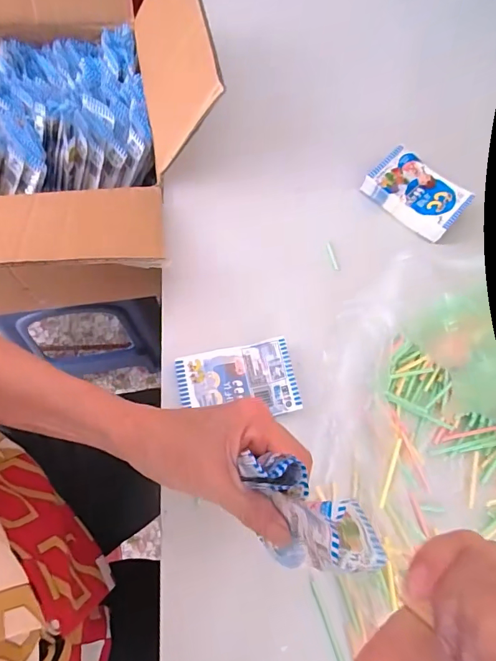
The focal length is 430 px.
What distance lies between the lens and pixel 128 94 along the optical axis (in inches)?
21.20

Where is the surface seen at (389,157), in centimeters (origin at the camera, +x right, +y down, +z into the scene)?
(16.1, -19.7, 48.9)

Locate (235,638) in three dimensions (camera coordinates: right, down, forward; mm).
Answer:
(-10, 244, 338)

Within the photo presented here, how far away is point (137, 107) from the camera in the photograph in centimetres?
49.2

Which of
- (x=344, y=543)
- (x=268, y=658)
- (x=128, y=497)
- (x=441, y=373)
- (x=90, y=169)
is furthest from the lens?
(x=128, y=497)

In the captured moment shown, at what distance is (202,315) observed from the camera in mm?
445

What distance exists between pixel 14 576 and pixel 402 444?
31.2 cm

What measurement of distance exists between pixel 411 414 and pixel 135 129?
0.429 meters

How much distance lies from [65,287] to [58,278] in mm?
31

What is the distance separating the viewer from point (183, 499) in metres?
0.353

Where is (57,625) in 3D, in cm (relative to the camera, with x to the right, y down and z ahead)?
(-13.7, 21.2, 30.8)

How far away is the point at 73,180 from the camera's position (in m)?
0.503

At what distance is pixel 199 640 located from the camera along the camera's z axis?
33.6 centimetres

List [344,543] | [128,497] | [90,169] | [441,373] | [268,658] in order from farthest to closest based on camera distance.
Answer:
1. [128,497]
2. [90,169]
3. [441,373]
4. [268,658]
5. [344,543]

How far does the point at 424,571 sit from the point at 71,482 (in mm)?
474

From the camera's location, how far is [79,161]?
486mm

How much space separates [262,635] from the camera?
33.8cm

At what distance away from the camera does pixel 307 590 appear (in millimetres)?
342

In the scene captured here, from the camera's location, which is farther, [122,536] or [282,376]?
[122,536]

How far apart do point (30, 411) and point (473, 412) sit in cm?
37.3

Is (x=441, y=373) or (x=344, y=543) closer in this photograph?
(x=344, y=543)

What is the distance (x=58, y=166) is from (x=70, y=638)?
0.465 m

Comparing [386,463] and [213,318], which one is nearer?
[386,463]
